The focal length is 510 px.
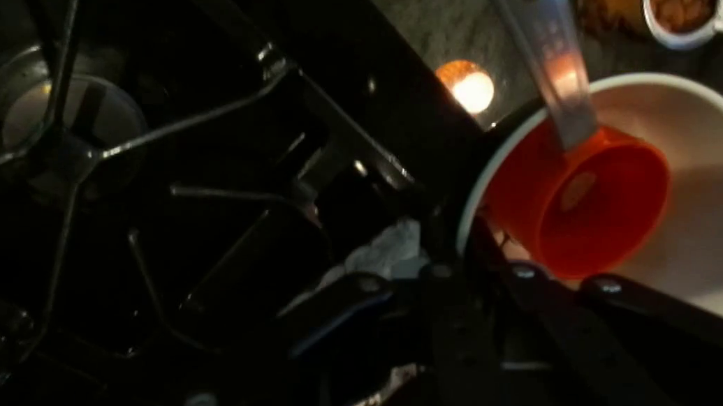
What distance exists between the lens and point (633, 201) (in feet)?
0.624

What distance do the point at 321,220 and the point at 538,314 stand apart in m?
0.247

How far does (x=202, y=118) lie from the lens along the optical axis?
0.300 meters

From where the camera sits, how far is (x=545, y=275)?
0.128m

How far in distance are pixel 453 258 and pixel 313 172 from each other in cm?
20.2

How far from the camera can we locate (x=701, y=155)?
17.8 cm

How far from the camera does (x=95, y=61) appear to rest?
28.4cm

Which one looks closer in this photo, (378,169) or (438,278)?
(438,278)

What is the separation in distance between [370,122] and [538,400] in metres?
0.265

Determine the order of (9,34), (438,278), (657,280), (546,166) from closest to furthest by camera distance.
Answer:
(438,278) < (546,166) < (657,280) < (9,34)

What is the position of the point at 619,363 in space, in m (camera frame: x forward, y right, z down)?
(0.088, 0.044, 0.027)

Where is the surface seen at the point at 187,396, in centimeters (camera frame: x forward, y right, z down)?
(8.6, -2.9, 3.2)

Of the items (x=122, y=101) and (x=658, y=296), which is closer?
(x=658, y=296)

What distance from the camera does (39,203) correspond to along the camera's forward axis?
289 mm

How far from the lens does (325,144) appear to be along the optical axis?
32.5cm

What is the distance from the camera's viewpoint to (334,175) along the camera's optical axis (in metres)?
0.333

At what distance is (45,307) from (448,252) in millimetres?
263
